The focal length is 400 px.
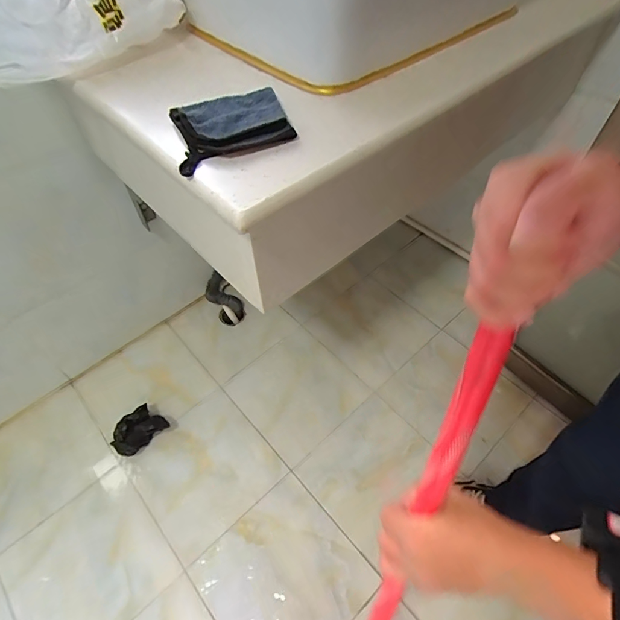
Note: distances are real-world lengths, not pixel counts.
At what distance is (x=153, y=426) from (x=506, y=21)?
3.513ft

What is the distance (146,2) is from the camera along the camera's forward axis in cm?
54.5

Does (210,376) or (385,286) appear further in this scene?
(385,286)

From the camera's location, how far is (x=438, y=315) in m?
1.227

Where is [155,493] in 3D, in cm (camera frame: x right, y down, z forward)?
(-35.5, 42.1, 91.6)

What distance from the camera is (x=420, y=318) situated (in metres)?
1.232

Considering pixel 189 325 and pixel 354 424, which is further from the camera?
pixel 189 325

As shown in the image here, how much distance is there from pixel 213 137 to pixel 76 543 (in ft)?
2.944

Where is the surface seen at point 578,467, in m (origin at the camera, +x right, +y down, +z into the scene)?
(0.403, 0.236, 0.598)

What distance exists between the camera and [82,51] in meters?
0.502

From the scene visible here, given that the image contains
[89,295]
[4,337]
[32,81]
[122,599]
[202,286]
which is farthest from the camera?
[202,286]

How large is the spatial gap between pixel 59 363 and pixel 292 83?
92.4 centimetres

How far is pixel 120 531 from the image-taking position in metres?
0.868

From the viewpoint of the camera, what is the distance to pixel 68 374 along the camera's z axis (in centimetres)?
107.2

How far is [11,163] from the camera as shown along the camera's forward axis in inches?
25.14

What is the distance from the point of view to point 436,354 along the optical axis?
110.0 cm

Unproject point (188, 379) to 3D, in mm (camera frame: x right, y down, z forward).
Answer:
(-334, 191, 1093)

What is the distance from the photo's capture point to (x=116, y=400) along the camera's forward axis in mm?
1016

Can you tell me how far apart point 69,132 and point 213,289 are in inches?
24.83

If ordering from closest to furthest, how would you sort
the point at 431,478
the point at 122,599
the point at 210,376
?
the point at 431,478, the point at 122,599, the point at 210,376

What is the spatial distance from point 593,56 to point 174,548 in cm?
136.6

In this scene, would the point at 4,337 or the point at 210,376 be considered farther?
the point at 210,376

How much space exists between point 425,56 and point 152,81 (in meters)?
0.387
